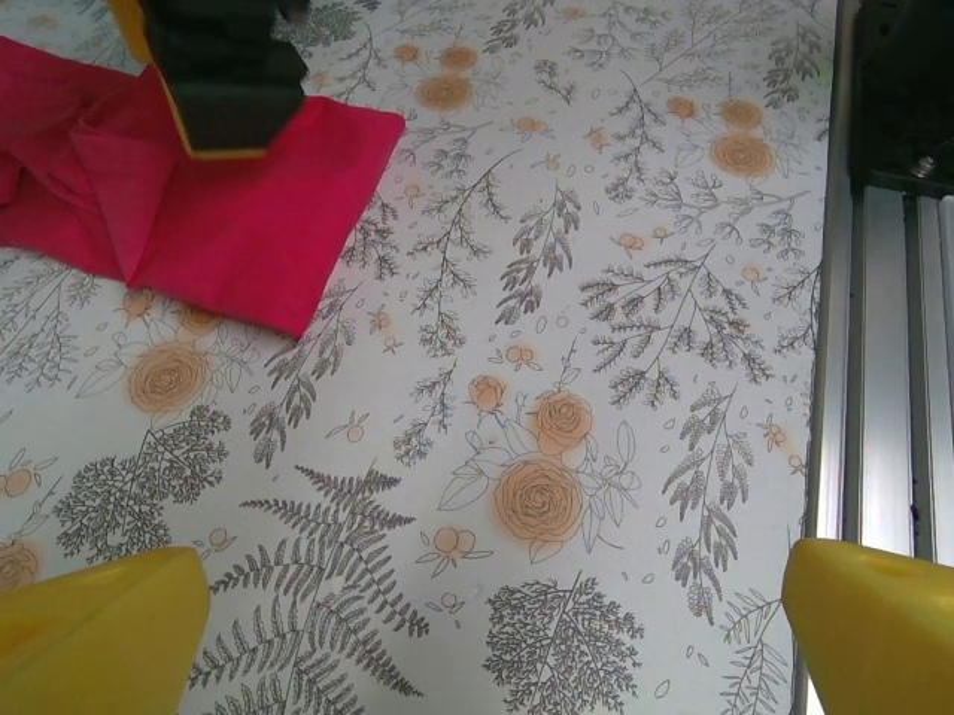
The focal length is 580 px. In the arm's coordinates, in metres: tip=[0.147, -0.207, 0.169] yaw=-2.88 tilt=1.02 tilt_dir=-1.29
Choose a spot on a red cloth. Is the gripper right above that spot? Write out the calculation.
Red cloth: pixel (105, 192)
Where the gripper would land: (504, 660)
Error right in the picture: about -0.222 m
Error up in the picture: about 0.238 m
Picture right, in the arm's axes = (cos(yaw), sin(yaw)) = (cos(-2.88), sin(-2.88)) = (-0.966, -0.259)
Picture up, in the arm's axes = (-sin(yaw), cos(yaw)) = (0.259, -0.966)
Move = error right * picture right + error up * picture up = -0.222 * (-0.966, -0.259) + 0.238 * (0.259, -0.966) = (0.276, -0.172) m
New position = tip + move = (0.147, -0.207) + (0.276, -0.172) = (0.423, -0.379) m
Length of the move = sqrt(0.276^2 + (-0.172)^2) = 0.325 m
Lined up (within 0.02 m)? 0.325 >= 0.02, so no
